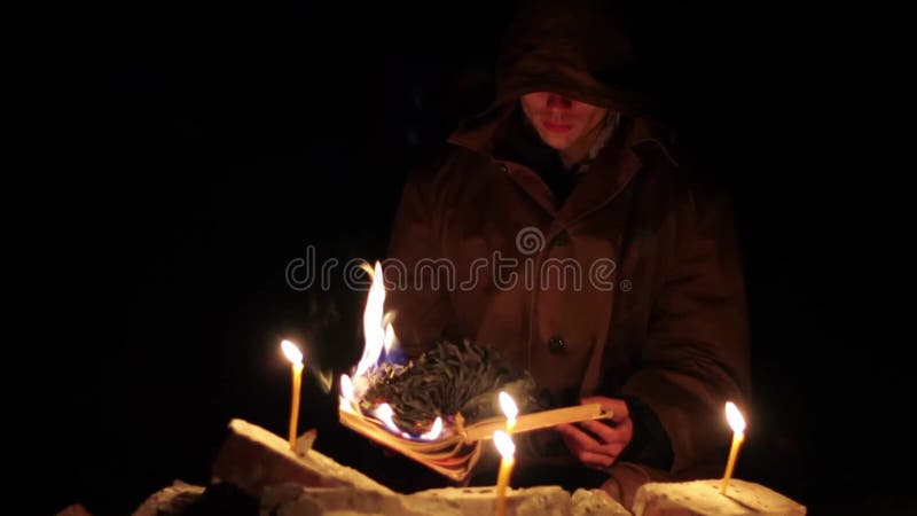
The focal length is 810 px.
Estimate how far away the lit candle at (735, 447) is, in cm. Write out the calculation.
Opposite edges: (729, 401), (725, 494)
Physical span ≈ 26.3 cm
Apparent span = √((729 - 725)² + (494 - 401)²) = 93 px
Depth = focal length × physical span / apparent span = 810 × 26.3 / 93 = 229.1 cm
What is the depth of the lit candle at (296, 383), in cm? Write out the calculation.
Opposite edges: (285, 339), (295, 447)
Physical span ≈ 29.7 cm
Apparent span = √((295 - 285)² + (447 - 339)²) = 108 px
Depth = focal length × physical span / apparent span = 810 × 29.7 / 108 = 222.8 cm
